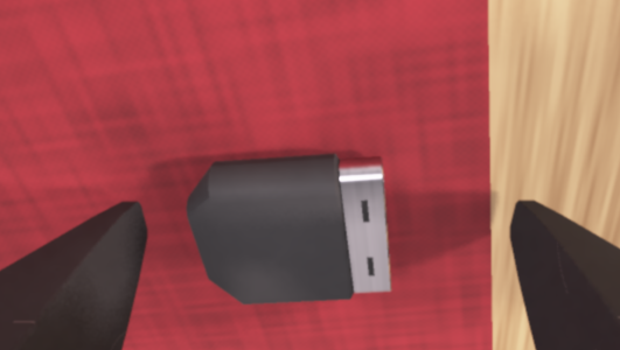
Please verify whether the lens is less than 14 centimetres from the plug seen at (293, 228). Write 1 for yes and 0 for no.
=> 1
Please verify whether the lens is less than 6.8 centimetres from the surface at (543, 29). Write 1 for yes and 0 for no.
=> 0
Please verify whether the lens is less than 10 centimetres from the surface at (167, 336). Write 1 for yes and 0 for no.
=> 0
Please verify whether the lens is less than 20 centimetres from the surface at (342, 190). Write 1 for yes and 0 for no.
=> 1
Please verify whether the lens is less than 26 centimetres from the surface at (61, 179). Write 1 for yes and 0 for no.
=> 1
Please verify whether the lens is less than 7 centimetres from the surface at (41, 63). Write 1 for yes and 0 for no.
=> 0
